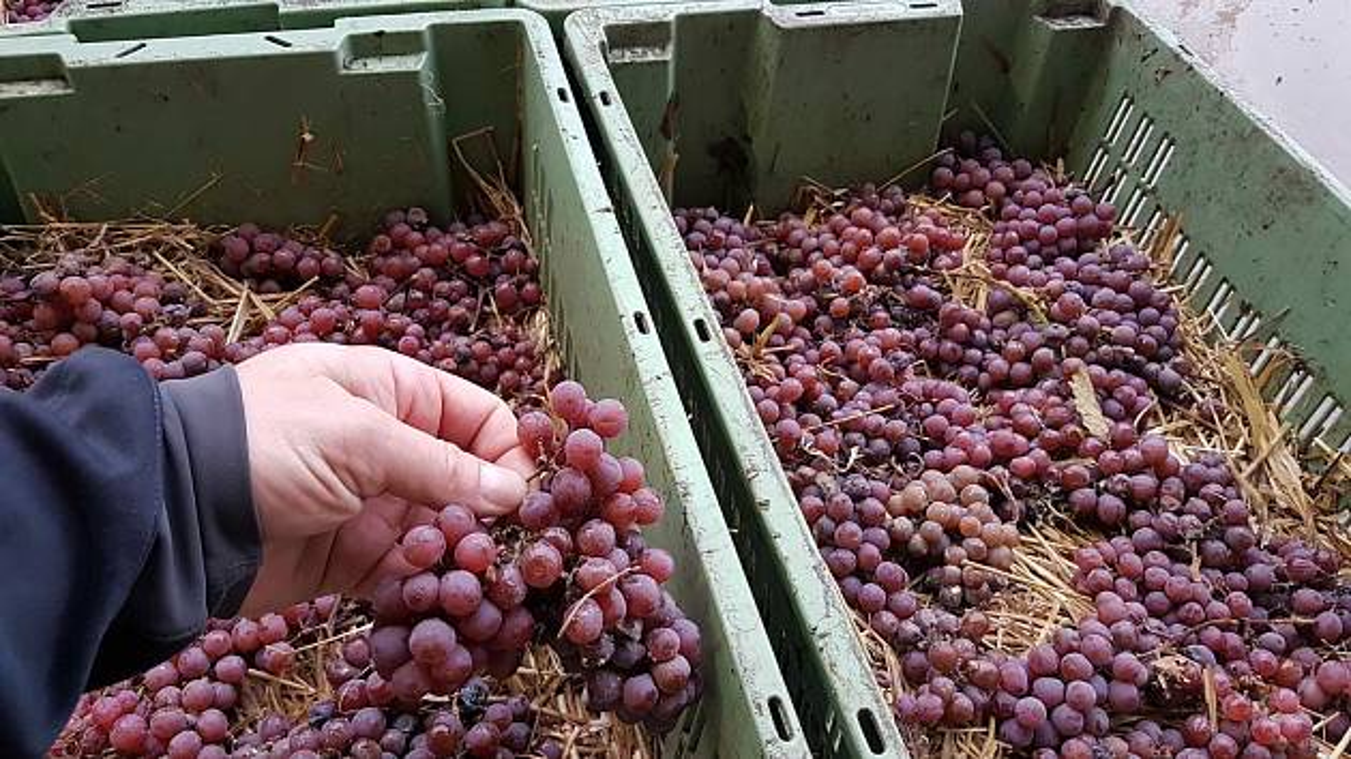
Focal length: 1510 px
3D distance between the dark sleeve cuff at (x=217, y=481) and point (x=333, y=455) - 4.9 centimeters
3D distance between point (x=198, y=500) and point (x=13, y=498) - 7.7 centimeters
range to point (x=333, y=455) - 62.3 centimeters
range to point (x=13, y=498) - 53.0 centimeters
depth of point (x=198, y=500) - 59.2 centimeters
